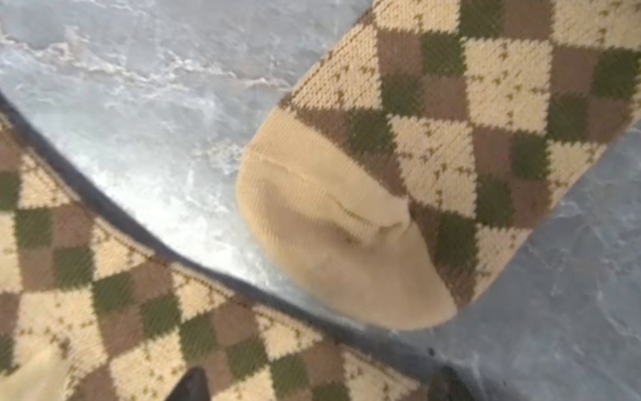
Q1. Tell me the distance between the spot at column 362, row 217 and the spot at column 87, row 0.
a) 3.4 cm
b) 17.6 cm
c) 10.2 cm
d) 5.9 cm
A1. c) 10.2 cm

Q2. Taking 30 cm as the threshold, is the spot at column 406, row 207 beyond it from the camera?
a) No
b) Yes
A2. a) No

Q3. Let me know whether the spot at column 154, row 35 is farther from the camera than 32 cm.
a) No
b) Yes
A3. a) No

Q4. Please report the distance between the lens and the spot at column 87, row 0.
a) 13.2 cm
b) 7.6 cm
A4. a) 13.2 cm

Q5. is the spot at column 588, row 359 further away than 33 cm from cam
a) No
b) Yes
A5. a) No

Q6. In this photo, does the spot at column 51, row 31 lie less than 20 cm from the point the shot was taken from?
a) Yes
b) No
A6. a) Yes

Q7. Can you tell how far the spot at column 223, row 269 is from the camera?
a) 14.6 cm
b) 8.6 cm
A7. a) 14.6 cm

Q8. I need the actual distance from the spot at column 406, row 207 to the spot at column 51, row 31, not the on-screen one.
a) 11.7 cm
b) 18.5 cm
A8. a) 11.7 cm

